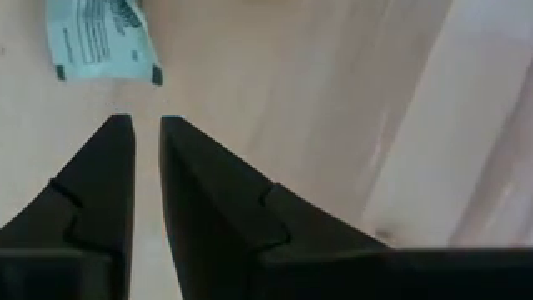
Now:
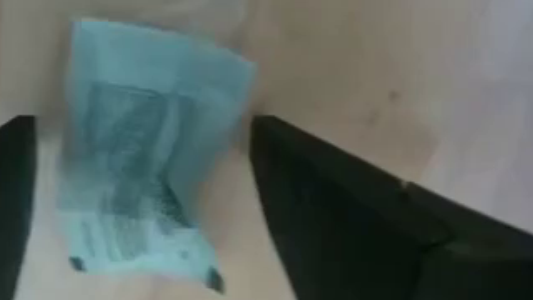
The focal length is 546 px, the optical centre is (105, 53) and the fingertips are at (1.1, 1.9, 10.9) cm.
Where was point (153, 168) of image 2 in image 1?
out of view
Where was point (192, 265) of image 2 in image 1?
[140, 66]
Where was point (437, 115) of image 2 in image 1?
out of view
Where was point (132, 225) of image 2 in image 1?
[97, 26]
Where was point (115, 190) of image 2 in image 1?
[86, 1]
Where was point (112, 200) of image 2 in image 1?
[83, 8]
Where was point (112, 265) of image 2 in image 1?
[84, 70]
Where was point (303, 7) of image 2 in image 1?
out of view
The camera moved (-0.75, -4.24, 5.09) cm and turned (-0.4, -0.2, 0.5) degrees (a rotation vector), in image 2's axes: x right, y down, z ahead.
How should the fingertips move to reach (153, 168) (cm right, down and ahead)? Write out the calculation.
Match in image 1: out of view, so can't triangulate
Depth by eye ≈ 10.7 cm
Right of the camera = (x - centre x) * depth / focal length = (153 - 105) * 10.7 / 546 = 0.9 cm
Down from the camera = (y - centre y) * depth / focal length = (168 - 53) * 10.7 / 546 = 2.3 cm
From the fingertips = (right, down, depth) - fingertips = (0.9, 2.3, 10.7) - (1.1, 1.9, 10.9) = (-0.2, 0.4, -0.2) cm
Would closing now pinch that exact spot? yes
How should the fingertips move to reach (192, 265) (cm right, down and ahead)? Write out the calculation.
Match in image 1: (140, 66)
Lens distortion: small
With the camera's turn undone = (140, 66) rotated by (0.4, 0.2, -0.5) degrees = (142, 62)
Parallax in y = 62 - 265 = -203 px
Pixels from centre = 62 - 53 = 9 px
Depth = (focal length * move down - pixels from centre * move ahead) / parallax = (546 * (-4.24) - 9 * 5.09) / (-203) = (-2315.04 - 45.81) / (-203) = -2360.85 / (-203) = 11.6 cm
Right of the camera = (x - centre x) * depth / focal length = (192 - 105) * 11.6 / 546 = 1.8 cm
Down from the camera = (y - centre y) * depth / focal length = (265 - 53) * 11.6 / 546 = 4.5 cm
From the fingertips = (right, down, depth) - fingertips = (1.8, 4.5, 11.6) - (1.1, 1.9, 10.9) = (0.7, 2.6, 0.7) cm
Would closing now pinch that exact spot? no
